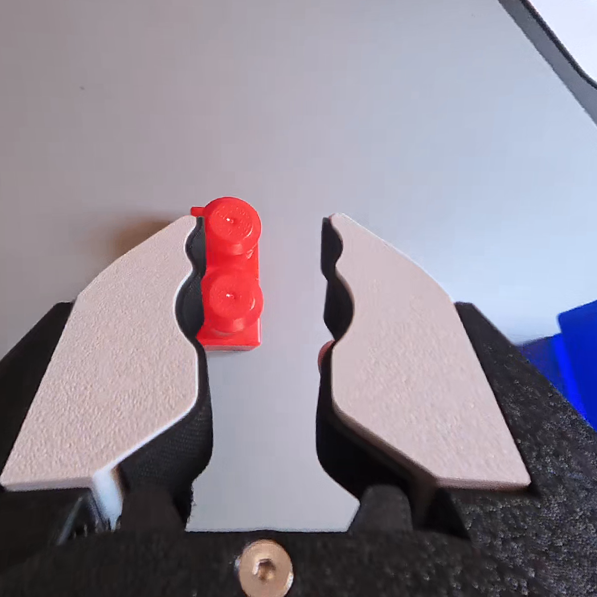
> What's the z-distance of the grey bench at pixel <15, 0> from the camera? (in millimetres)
Estimated at 220 millimetres.
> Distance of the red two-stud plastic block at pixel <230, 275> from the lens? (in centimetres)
The red two-stud plastic block at pixel <230, 275> sits about 18.0 centimetres away.
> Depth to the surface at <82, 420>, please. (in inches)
2.8 inches.
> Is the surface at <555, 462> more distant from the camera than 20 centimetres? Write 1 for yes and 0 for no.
0
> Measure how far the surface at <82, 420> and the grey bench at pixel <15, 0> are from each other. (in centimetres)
I'd say 26.4 centimetres.
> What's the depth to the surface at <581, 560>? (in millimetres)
I'd estimate 61 millimetres.
